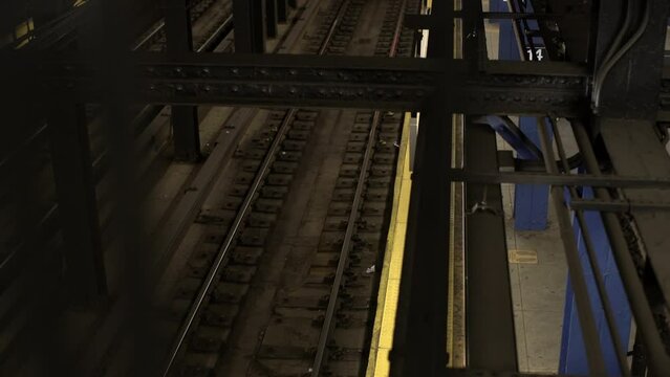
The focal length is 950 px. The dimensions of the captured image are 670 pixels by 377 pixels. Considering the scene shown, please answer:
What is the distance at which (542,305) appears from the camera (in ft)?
44.7

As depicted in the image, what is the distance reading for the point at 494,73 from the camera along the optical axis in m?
6.00

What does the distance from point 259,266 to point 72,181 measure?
8.70 m

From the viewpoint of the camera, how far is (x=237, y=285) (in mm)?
9477

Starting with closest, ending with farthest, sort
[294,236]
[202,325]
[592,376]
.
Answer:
[592,376] < [202,325] < [294,236]

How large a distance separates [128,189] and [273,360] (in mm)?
7764

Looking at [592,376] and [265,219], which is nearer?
[592,376]

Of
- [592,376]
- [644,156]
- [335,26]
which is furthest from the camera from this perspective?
[335,26]

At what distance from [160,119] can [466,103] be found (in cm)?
687

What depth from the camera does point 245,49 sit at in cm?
1237

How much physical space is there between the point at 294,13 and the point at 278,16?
0.69 metres

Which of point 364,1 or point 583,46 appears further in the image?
point 364,1

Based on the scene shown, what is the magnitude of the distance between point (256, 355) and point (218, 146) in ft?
15.0

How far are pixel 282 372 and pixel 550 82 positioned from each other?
3734 millimetres

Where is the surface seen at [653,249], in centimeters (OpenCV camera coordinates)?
(127, 24, 378)

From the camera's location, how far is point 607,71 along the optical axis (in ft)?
17.2

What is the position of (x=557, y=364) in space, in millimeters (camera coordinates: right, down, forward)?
(2918, 2320, 12484)

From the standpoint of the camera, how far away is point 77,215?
95 centimetres

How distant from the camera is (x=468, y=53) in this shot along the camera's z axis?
6.46 m

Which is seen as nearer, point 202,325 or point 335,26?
point 202,325

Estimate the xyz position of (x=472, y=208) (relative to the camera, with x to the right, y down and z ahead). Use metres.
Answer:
(0.77, 0.11, 5.30)

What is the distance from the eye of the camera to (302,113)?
1377cm

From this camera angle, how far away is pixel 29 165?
782mm
